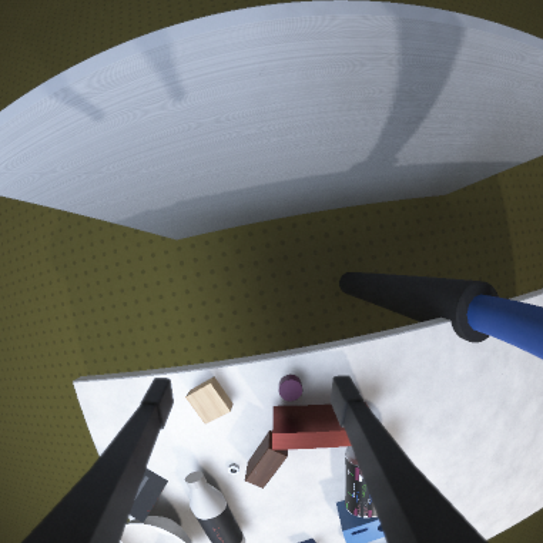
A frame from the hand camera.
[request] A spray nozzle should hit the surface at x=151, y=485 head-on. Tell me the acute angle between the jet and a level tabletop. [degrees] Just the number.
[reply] 40
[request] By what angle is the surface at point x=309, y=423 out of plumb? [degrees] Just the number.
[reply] 0
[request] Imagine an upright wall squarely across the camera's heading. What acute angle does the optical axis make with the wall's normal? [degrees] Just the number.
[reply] 89
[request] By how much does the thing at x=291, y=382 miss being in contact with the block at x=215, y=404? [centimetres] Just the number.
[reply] 7
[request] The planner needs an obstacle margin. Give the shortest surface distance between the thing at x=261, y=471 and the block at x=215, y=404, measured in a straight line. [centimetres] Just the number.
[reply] 7
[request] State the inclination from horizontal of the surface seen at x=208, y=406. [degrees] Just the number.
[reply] 0
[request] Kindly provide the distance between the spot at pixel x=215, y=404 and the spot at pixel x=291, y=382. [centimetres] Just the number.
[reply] 10
